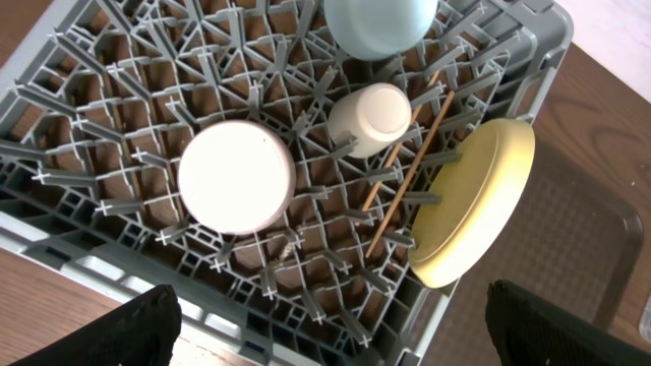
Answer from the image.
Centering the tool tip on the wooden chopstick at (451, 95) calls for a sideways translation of 161 millimeters right.
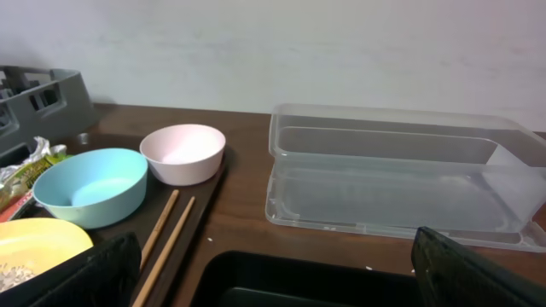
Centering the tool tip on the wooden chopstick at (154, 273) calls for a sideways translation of 111 millimeters left.
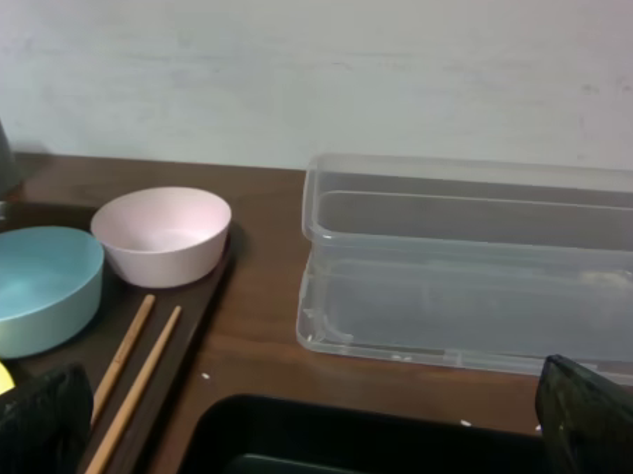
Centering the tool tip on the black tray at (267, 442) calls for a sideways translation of 22 millimeters left.
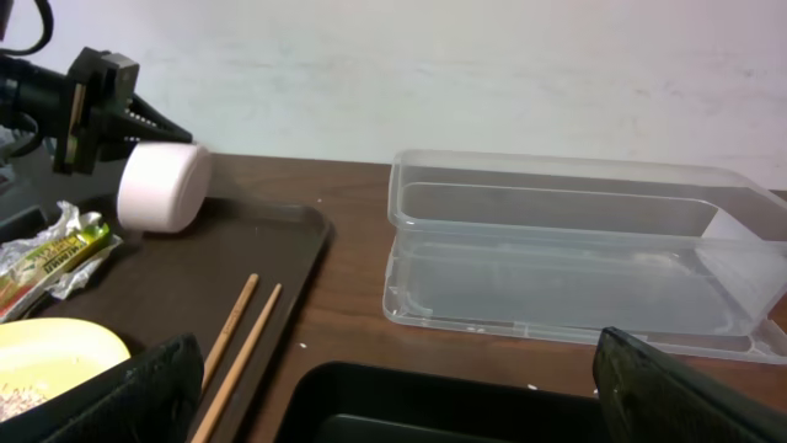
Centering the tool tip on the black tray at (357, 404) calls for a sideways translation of 22 millimeters left.
